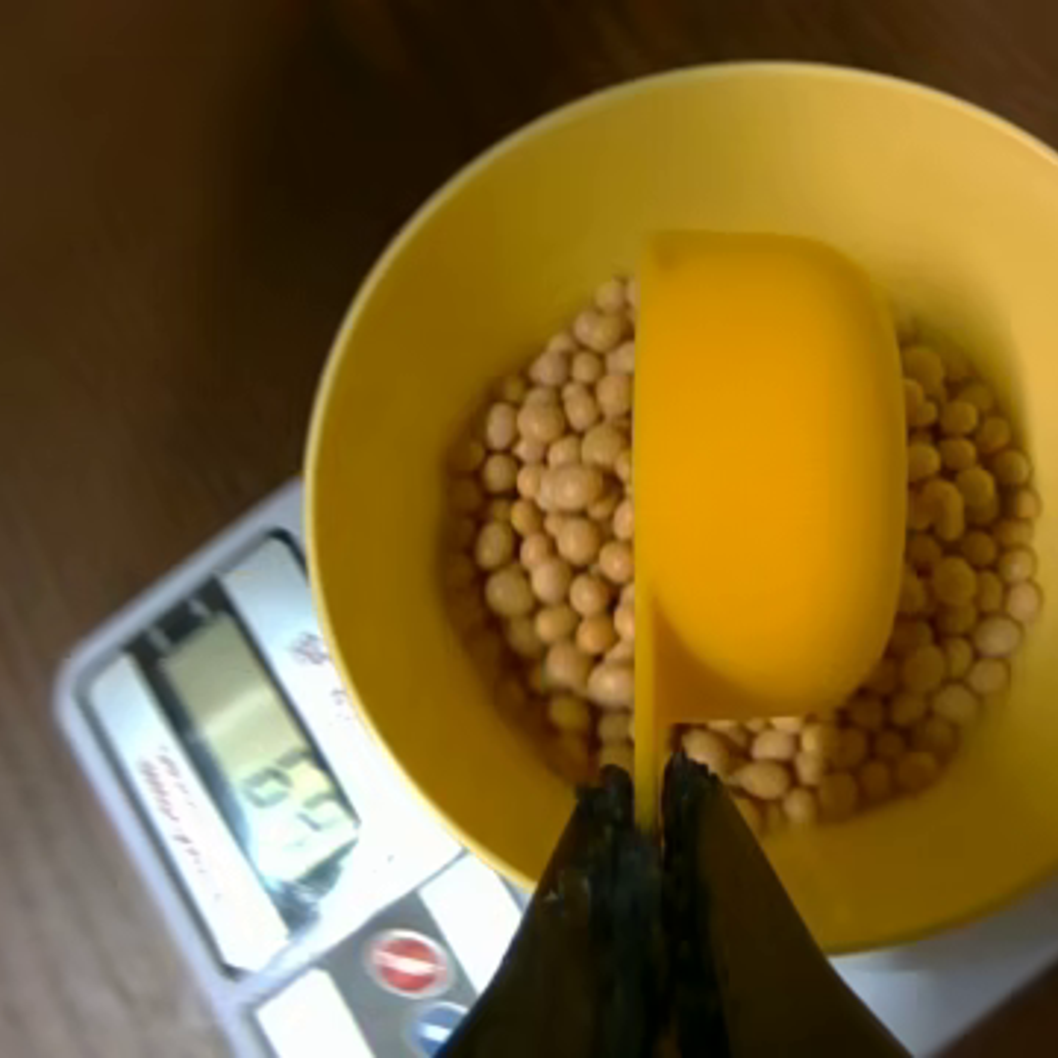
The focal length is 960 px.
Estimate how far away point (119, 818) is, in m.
0.19
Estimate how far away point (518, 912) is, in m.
0.17
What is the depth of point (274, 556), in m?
0.19
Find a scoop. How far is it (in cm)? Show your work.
Location: (768, 380)
Edges: (768, 236), (768, 715)
Apparent size = 715 − 236 = 479 px
Real size ≈ 5.5 cm
Distance from the camera = focal length × real size / apparent size = 960 × 5.5 / 479 = 11.0 cm
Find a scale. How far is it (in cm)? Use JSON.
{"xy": [336, 915], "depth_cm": 17.6}
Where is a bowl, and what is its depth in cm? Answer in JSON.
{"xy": [841, 157], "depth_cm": 14.7}
